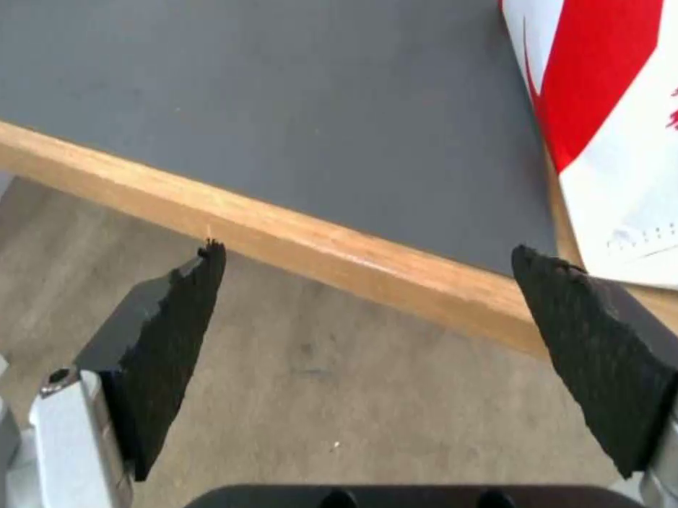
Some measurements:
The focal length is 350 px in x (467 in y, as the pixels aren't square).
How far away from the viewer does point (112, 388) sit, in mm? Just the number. 71
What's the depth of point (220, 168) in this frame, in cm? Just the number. 22
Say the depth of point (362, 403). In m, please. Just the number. 0.97
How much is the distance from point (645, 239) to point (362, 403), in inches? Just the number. 34
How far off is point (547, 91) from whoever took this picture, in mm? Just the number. 202
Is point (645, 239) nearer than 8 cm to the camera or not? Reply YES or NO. NO
